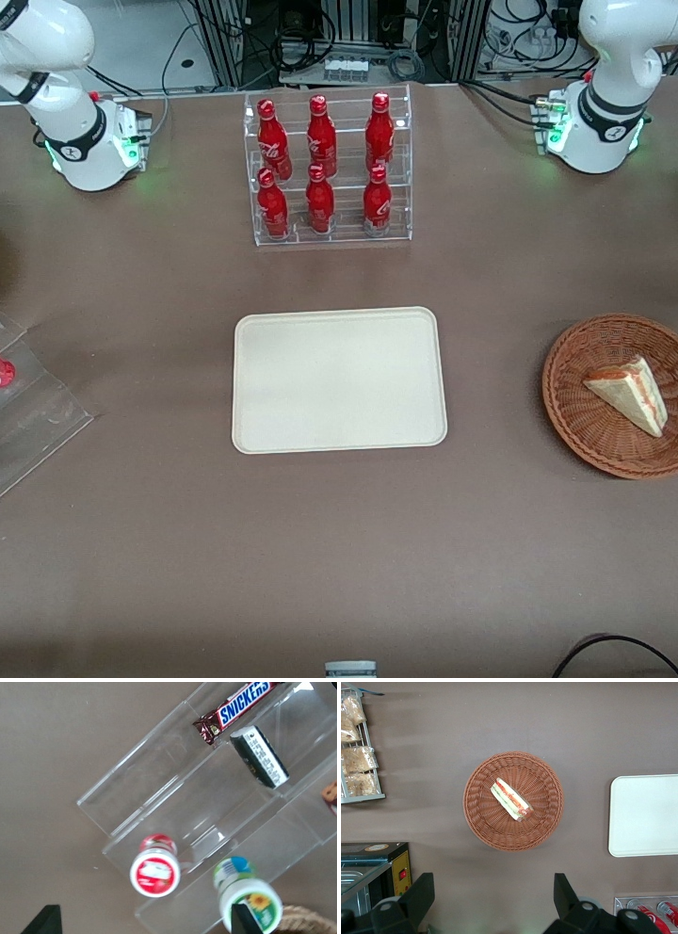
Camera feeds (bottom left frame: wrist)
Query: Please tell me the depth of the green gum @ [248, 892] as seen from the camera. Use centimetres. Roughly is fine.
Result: about 27 cm
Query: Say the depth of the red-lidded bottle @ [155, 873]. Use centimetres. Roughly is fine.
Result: about 33 cm
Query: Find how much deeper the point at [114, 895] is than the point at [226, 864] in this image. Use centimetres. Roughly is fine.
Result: about 19 cm
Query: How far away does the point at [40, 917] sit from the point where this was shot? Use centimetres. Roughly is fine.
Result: about 12 cm
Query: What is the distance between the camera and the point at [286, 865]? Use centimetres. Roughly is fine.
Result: about 35 cm
